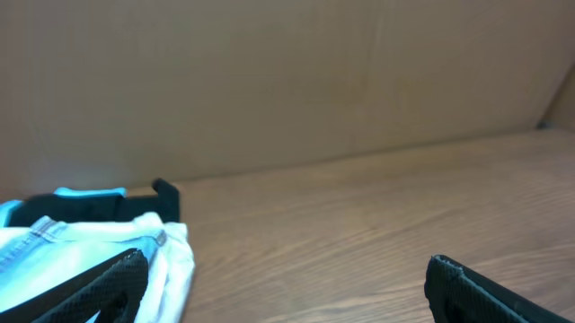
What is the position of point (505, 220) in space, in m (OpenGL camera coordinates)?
(0.388, -0.104, -0.517)

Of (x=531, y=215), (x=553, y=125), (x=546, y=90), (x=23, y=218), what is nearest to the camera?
(x=23, y=218)

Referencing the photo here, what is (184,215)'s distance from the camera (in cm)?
54.2

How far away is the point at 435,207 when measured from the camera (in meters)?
0.554

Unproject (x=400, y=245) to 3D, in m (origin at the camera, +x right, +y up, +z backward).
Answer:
(0.179, -0.134, -0.469)

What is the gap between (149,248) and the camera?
1.327ft

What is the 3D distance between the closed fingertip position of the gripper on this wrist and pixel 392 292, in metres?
0.356

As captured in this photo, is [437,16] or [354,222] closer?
[354,222]

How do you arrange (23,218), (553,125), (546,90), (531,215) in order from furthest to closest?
(553,125), (546,90), (531,215), (23,218)

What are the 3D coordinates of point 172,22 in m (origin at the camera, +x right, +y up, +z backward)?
(-0.195, 0.234, -0.486)

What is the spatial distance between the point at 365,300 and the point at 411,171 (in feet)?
1.250

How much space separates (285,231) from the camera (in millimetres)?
503

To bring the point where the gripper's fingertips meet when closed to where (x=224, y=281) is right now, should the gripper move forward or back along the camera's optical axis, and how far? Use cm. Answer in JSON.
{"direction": "forward", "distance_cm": 31.6}

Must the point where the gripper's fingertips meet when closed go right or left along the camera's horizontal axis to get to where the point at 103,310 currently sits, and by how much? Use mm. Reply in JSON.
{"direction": "left", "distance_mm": 48}

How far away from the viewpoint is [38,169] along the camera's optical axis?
56.0cm

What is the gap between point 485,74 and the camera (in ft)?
2.393

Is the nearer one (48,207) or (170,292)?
(170,292)

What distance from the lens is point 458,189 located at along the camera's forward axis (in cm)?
60.6

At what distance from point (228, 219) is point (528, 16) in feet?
2.682

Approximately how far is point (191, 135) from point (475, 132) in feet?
2.527

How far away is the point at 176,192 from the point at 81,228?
0.164 meters

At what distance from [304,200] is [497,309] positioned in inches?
20.41

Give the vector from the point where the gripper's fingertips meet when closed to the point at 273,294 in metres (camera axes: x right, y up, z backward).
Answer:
(-0.020, -0.144, -0.296)

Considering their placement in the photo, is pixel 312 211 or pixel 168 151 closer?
pixel 312 211

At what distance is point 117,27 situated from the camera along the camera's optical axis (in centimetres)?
46.9

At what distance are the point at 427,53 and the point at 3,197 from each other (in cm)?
93.4

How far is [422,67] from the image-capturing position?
666 mm
